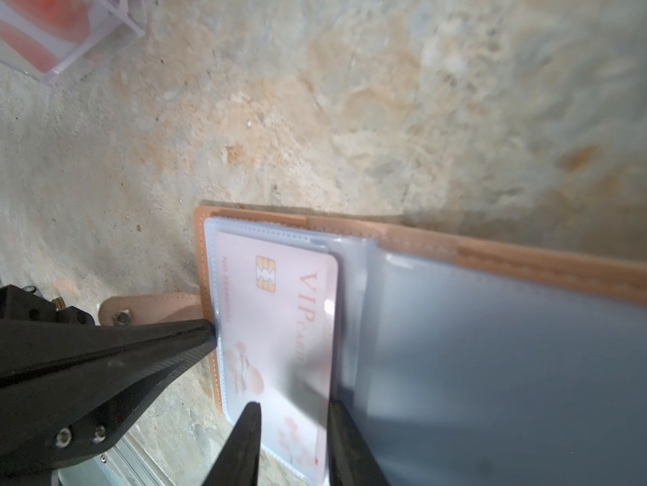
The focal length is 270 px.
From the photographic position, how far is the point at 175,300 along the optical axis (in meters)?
0.132

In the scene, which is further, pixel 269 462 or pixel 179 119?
pixel 269 462

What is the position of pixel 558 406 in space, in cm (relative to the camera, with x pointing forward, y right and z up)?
(6.9, 5.4, -3.6)

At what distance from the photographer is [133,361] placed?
10.4 cm

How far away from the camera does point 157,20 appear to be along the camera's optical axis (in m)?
0.106

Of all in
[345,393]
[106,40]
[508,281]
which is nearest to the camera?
[508,281]

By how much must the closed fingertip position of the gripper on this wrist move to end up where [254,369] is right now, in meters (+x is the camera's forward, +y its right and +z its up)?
(0.022, -0.019, 0.004)

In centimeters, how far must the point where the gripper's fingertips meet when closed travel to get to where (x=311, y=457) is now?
2.9

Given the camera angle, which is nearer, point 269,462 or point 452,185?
point 452,185

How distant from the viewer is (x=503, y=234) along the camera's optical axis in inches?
2.70

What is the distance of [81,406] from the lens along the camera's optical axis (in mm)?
89

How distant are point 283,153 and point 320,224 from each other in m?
0.026

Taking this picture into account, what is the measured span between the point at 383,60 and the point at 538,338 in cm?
7.2

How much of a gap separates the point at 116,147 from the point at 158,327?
0.098 m

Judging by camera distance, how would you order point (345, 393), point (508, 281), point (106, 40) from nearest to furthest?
point (508, 281)
point (345, 393)
point (106, 40)

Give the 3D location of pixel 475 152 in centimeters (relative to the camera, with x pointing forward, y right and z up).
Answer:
(6.8, 3.4, 1.9)

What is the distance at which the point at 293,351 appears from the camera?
3.95 inches

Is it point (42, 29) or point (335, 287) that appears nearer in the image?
point (335, 287)

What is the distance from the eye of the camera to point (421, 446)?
0.283 feet

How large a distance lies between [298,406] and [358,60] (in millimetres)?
109

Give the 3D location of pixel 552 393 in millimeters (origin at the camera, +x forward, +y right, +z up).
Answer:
(69, 53, -33)

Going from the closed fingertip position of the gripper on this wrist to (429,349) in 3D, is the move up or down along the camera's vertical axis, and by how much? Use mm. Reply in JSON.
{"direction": "up", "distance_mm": 27}

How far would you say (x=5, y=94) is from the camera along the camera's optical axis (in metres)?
0.208

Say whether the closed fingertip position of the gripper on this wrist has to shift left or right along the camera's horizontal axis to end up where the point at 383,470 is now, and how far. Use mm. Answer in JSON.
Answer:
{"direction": "right", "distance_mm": 31}

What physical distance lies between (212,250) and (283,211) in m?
0.040

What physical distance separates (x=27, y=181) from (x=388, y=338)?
341mm

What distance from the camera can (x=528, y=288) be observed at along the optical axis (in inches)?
2.68
